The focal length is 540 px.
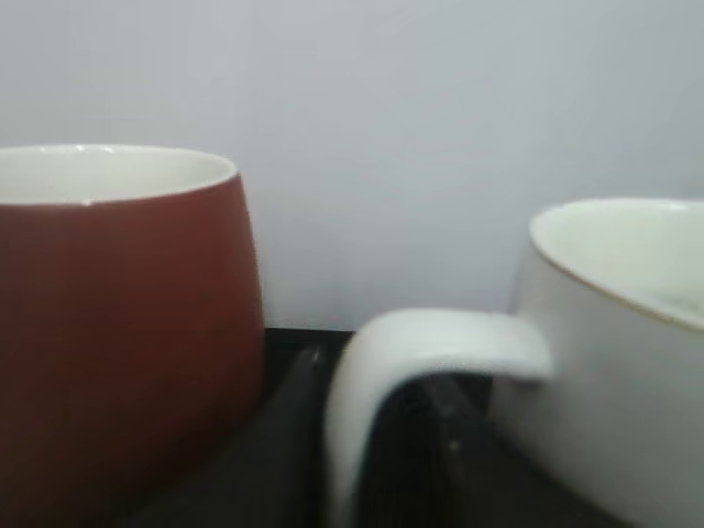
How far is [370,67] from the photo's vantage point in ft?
0.764

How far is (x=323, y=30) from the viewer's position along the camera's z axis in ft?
0.749

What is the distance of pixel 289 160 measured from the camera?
0.247m

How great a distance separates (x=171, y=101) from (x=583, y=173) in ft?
0.614

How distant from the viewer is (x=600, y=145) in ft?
0.794

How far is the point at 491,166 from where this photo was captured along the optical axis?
246 mm

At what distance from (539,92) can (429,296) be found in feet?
0.349

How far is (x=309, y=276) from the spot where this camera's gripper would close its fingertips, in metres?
0.148

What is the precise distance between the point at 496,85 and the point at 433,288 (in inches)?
3.90

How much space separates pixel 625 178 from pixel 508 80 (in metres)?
0.071

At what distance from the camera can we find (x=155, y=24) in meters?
0.229

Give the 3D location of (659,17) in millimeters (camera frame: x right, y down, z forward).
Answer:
(127, -95, 226)

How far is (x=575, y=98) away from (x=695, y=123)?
5.4 cm

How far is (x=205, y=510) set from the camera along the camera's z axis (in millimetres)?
71

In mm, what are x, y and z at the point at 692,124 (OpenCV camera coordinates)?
(149, -53, 238)

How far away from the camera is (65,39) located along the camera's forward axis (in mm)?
231

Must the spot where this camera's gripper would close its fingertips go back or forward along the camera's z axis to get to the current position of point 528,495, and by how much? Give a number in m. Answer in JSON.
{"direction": "back", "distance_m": 0.050}

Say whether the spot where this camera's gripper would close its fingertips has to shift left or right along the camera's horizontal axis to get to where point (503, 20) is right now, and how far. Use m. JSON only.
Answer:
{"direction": "right", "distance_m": 0.061}

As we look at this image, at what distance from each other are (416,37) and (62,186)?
0.486 feet

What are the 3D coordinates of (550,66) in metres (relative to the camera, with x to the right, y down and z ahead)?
(0.084, -0.076, 0.231)

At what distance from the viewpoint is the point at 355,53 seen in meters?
0.231

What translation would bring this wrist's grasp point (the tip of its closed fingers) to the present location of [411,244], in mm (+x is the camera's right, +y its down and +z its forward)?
(27, -32, 139)
